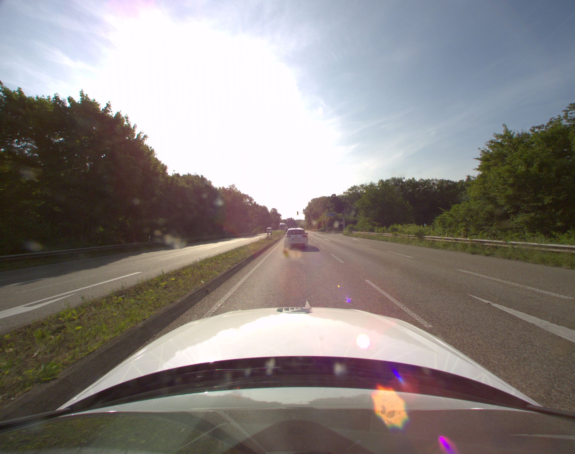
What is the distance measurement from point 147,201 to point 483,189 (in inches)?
1354

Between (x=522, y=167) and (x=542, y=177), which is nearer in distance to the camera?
(x=542, y=177)

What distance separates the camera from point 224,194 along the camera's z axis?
2125 inches

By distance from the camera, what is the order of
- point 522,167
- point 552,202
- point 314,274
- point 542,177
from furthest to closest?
point 522,167 > point 542,177 > point 552,202 > point 314,274

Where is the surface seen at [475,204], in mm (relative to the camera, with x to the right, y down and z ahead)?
(12317, -1377, 14399)

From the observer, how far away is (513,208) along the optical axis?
1141cm

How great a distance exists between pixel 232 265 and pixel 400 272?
5805 millimetres

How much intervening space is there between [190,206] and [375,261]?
31.2 metres

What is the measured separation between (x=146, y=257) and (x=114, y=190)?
10.0m

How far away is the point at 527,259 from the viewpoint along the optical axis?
28.8 ft

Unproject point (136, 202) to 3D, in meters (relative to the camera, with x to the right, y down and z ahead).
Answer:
(-15.05, -2.19, 20.94)

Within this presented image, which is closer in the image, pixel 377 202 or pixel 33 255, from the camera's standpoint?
pixel 33 255

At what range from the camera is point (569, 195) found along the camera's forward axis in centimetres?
986

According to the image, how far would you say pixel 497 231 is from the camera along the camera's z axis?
13450 millimetres

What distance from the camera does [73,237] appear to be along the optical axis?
20.3 m

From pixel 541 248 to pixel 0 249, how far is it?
27683mm

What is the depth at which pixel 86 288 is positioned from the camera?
5.57m

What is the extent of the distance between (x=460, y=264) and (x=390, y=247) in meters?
6.97

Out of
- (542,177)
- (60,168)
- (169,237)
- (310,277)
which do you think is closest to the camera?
(310,277)

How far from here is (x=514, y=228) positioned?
12256 millimetres

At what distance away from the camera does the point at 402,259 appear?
32.5 ft

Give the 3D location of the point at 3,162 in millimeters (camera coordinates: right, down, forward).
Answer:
(-26856, -5800, 20091)

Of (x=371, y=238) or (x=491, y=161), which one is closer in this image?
(x=491, y=161)
